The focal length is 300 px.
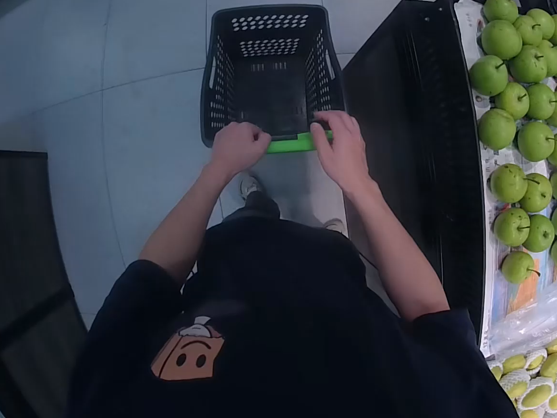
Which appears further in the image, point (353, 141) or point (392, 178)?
point (392, 178)

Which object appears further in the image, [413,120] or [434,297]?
[413,120]

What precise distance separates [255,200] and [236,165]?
844mm

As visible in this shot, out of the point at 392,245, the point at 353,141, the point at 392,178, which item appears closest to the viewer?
the point at 392,245

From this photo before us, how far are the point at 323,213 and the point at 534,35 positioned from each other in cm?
116.8

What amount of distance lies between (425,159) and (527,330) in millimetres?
458

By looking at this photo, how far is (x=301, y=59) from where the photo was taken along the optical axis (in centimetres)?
116.9

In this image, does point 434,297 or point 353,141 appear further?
point 353,141

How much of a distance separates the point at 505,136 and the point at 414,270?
27.9 cm

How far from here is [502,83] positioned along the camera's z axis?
35.1 centimetres

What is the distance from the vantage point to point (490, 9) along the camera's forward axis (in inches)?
13.80

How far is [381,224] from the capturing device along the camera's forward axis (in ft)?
1.355

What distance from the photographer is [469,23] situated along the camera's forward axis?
382 millimetres

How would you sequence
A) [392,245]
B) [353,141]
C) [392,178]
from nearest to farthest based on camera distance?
[392,245] < [353,141] < [392,178]

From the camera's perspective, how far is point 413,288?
35.6 centimetres

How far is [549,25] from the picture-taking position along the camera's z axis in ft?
1.094

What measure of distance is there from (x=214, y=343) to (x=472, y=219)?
0.484 metres

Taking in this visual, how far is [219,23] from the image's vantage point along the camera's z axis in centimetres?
80.3

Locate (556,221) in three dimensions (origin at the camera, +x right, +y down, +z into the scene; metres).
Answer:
(0.567, 0.056, 0.419)

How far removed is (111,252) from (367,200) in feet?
4.523

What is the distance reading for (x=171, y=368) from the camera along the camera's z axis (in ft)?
0.642

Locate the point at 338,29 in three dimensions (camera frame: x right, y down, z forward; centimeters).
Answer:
(27.6, -89.8, 127.5)

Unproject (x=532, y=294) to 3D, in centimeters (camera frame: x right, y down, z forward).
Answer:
(56.7, 23.3, 48.4)
